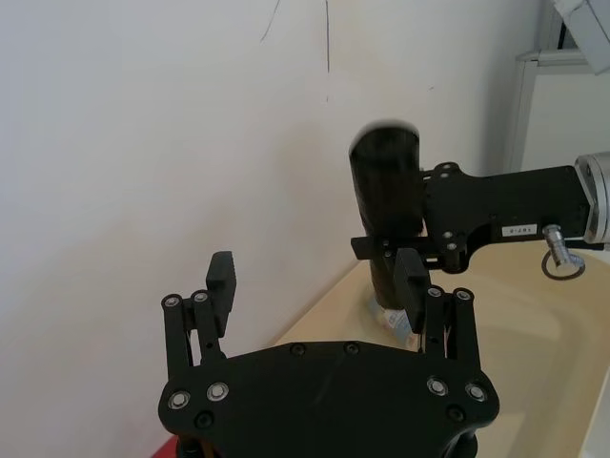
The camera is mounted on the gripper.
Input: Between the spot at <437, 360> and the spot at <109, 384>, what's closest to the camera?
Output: The spot at <437, 360> sits closer.
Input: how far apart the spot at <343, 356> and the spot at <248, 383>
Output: That's roughly 2.9 cm.
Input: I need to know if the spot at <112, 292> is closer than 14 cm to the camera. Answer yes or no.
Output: No.
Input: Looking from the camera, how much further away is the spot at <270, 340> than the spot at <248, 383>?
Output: Something like 29.0 cm.
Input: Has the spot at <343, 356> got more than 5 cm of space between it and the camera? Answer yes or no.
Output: Yes.
